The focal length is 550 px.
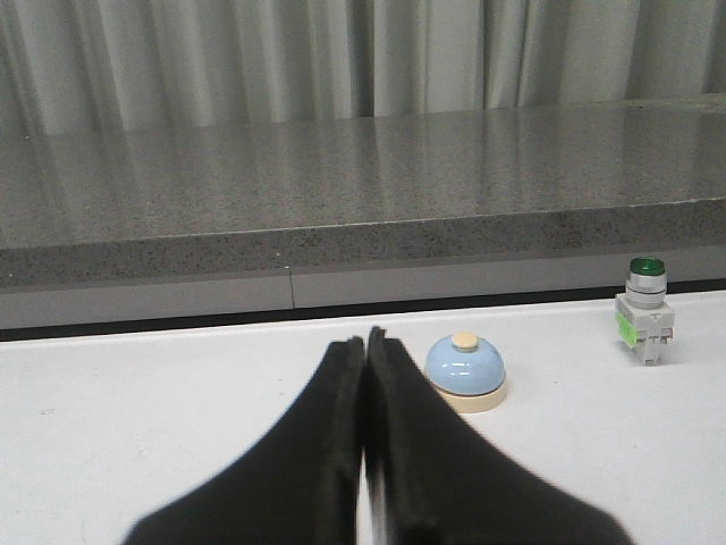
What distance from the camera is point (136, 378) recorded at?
0.475 metres

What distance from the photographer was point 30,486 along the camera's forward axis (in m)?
0.368

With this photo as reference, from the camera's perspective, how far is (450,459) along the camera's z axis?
7.2 cm

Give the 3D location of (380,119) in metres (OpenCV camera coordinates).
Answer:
(0.031, -0.236, 1.032)

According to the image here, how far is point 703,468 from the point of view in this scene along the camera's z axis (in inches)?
13.38

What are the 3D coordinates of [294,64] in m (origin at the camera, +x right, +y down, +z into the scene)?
(-0.131, -0.344, 1.050)

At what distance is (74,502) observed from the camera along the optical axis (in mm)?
353

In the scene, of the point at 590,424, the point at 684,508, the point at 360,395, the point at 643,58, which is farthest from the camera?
the point at 643,58

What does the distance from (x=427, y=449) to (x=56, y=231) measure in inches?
22.34

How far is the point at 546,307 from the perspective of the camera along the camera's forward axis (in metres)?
0.536

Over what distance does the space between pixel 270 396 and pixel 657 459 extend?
27.2 cm

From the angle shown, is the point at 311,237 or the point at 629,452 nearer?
the point at 629,452

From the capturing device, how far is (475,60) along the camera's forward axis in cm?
103.3

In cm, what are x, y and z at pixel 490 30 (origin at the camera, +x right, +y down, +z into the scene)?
(23.4, -40.2, 103.6)

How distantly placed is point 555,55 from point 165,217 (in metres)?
0.847

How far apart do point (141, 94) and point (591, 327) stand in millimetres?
922

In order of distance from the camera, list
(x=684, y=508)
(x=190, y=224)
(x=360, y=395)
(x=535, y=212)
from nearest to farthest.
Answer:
(x=360, y=395)
(x=684, y=508)
(x=535, y=212)
(x=190, y=224)

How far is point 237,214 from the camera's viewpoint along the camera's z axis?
56.0 cm

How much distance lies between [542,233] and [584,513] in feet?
1.556

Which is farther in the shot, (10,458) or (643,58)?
(643,58)

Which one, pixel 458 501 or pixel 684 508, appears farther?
pixel 684 508

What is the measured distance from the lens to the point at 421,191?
1.942ft

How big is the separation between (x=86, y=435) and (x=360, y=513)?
0.758 feet
